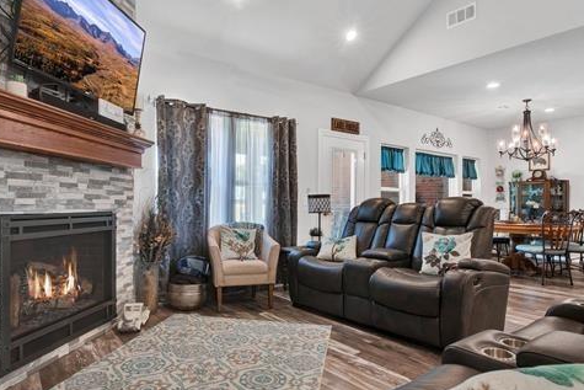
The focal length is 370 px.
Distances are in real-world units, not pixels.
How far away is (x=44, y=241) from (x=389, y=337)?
8.81 feet

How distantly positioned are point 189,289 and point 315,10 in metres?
3.31

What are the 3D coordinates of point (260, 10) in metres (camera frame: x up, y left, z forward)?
(1.97, 0.35, 3.96)

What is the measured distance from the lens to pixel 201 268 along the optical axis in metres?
3.87

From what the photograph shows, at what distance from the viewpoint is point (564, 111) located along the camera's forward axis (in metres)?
6.78

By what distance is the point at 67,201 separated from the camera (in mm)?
2613

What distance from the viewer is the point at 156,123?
385 centimetres

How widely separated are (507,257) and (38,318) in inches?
247

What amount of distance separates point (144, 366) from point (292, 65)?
3.84 metres

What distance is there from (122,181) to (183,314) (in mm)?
1391

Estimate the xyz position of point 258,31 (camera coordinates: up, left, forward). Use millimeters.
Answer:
(1844, 382, 4180)

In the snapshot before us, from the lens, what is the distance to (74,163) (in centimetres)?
270

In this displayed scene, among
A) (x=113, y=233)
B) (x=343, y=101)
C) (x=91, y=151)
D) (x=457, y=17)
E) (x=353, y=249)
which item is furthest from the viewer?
(x=343, y=101)

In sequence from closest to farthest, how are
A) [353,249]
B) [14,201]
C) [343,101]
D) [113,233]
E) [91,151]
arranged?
[14,201]
[91,151]
[113,233]
[353,249]
[343,101]

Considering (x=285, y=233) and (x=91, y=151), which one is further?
(x=285, y=233)

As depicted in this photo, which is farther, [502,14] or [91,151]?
[502,14]

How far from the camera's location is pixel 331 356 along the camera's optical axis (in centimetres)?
258

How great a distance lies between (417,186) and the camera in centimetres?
705

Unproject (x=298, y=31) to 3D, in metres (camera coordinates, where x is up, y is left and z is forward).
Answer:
(1.90, -0.06, 4.32)

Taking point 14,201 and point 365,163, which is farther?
point 365,163

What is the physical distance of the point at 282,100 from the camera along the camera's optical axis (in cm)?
494

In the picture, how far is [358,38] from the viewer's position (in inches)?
186

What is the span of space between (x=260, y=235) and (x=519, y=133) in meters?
4.44
